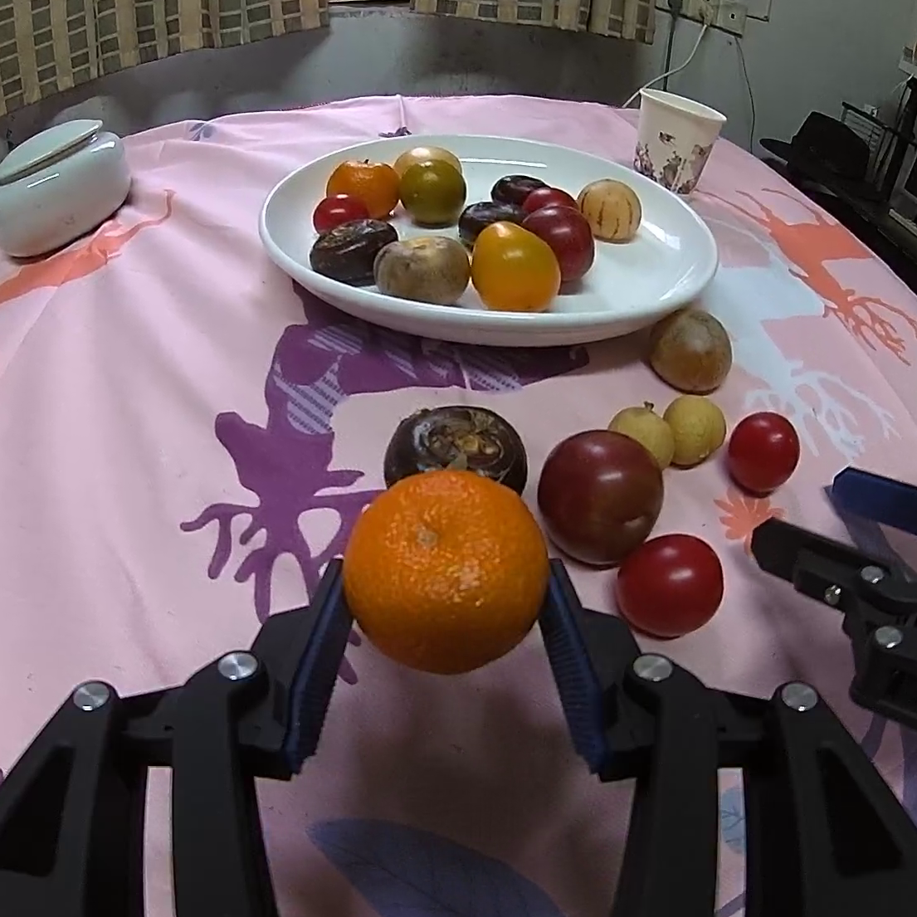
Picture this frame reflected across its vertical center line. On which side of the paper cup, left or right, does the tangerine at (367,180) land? Right
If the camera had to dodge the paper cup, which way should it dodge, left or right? Left
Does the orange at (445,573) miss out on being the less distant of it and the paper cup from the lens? No
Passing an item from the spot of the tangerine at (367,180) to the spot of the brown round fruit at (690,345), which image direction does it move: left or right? Right
